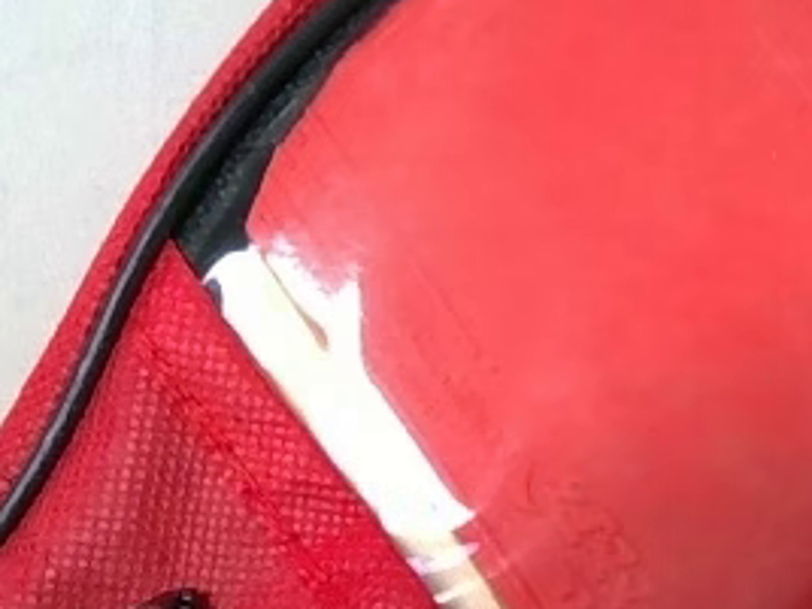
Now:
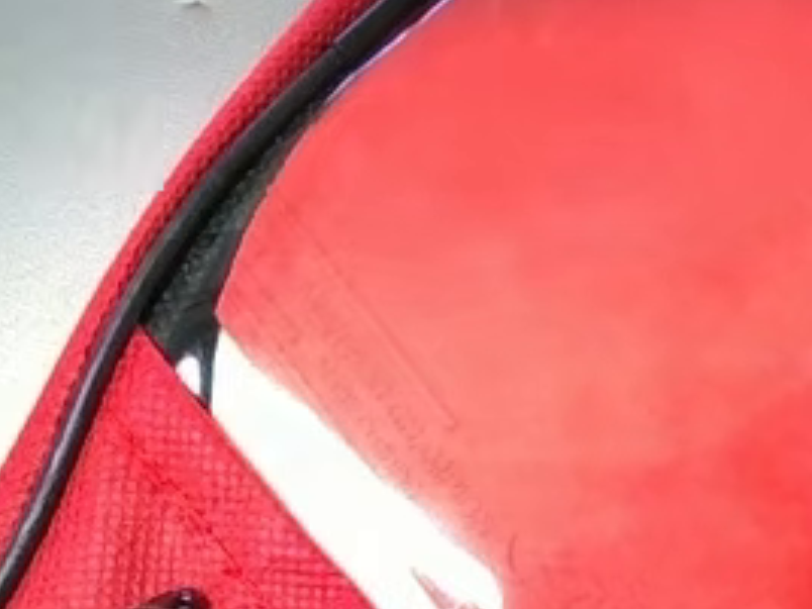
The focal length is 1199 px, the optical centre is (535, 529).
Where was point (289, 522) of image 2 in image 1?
[312, 446]
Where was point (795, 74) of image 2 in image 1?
out of view
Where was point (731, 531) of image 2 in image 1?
[748, 479]
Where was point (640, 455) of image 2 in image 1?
[663, 398]
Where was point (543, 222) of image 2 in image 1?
[581, 154]
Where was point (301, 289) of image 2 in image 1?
[333, 208]
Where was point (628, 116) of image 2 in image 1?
[674, 49]
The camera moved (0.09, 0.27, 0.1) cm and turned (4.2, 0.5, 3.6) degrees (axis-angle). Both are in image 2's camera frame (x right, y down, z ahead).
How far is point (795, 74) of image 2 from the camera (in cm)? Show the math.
Same point in image 1: out of view, so can't triangulate
Depth ≈ 15.1 cm
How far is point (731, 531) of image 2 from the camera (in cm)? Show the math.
Same point in image 1: (748, 479)
Lens distortion: small
With the camera's turn undone = (748, 479) rotated by (-4.2, -0.5, -3.6) degrees = (736, 554)
Disparity in y = 554 - 531 = 23 px
Pixels from centre = 554 - 529 = 25 px
Depth = (focal length * move down - pixels from centre * move ahead) / disparity = (1199 * 0.27 - 25 * 0.1) / 23 = (323.73 - 2.5) / 23 = 321.23 / 23 = 14.0 cm
